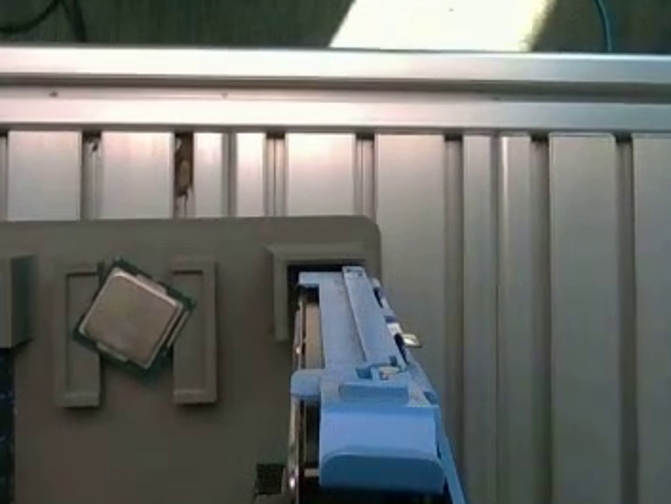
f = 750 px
depth reading for the small chip ... 30.5 cm
width of the small chip in scene ... 3.5 cm
